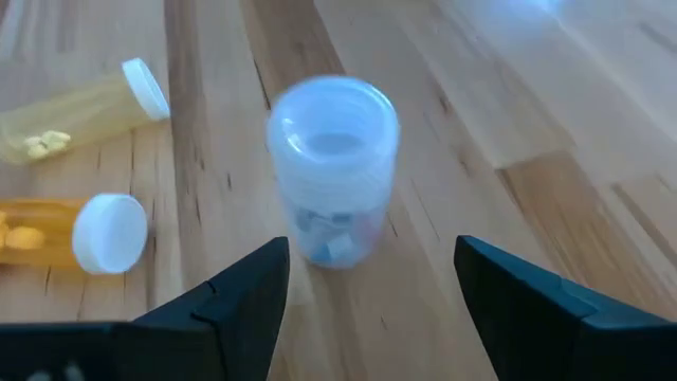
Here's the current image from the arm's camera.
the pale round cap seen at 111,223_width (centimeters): 2.4
